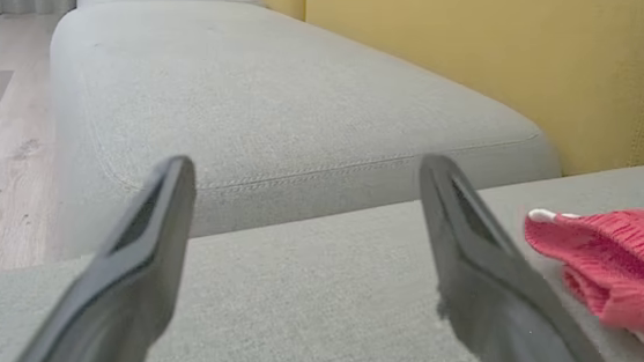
**Question:** Work out how far the spot at (47, 205) is from the spot at (260, 334). In centimetres, please. Roughly is fine.
**Answer:** 102 cm

**Question:** Which is closest to the camera between the spot at (260, 334) and the spot at (176, 246)?
**Answer:** the spot at (176, 246)

**Question:** Which is nearest the camera out of the spot at (43, 143) and the spot at (204, 179)?
**Answer:** the spot at (204, 179)

**Question:** Depth of the spot at (47, 205) from the viewer in centimetres? Roughly is fine.
**Answer:** 114 cm

**Question:** How long would a straight line from the spot at (559, 224) to the spot at (204, 179) be in centimetres? Roughly is fine.
**Answer:** 32 cm

